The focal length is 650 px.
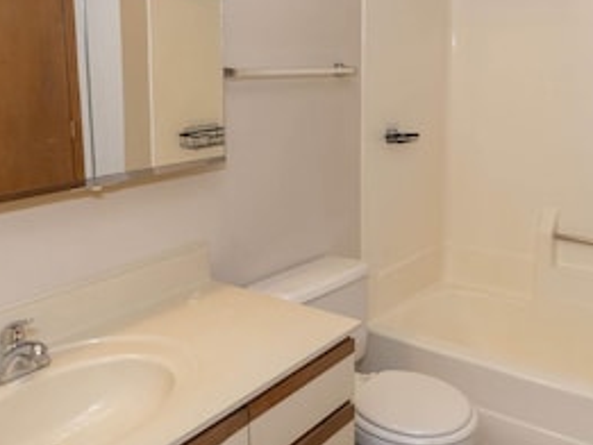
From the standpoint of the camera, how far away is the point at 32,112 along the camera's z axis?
149cm

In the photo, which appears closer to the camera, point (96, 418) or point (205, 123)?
point (96, 418)

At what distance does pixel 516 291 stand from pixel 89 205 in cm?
206

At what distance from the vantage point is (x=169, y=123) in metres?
1.79

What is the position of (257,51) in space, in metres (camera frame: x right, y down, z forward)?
(-0.12, -0.54, 2.00)

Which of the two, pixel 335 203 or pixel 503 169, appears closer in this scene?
pixel 335 203

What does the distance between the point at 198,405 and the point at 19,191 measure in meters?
0.63

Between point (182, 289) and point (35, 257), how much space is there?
44 centimetres

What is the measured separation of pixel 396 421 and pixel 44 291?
41.0 inches

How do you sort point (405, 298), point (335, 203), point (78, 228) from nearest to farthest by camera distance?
point (78, 228) → point (335, 203) → point (405, 298)

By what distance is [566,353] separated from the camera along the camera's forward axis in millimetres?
2806

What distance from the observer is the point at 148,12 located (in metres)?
1.68

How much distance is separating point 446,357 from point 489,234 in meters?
0.86

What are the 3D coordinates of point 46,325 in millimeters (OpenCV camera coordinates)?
(-572, 232, 1574)

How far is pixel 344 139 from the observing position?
2.43m

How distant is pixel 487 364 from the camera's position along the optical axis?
2.31 metres

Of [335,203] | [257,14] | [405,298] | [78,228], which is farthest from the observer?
[405,298]

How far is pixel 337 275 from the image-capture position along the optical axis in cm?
226

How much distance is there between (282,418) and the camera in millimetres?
1446

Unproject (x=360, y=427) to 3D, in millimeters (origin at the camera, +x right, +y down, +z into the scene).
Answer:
(197, 601, 1968)

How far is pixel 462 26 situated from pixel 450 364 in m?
1.54

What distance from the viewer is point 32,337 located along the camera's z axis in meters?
1.52

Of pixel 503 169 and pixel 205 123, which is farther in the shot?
pixel 503 169
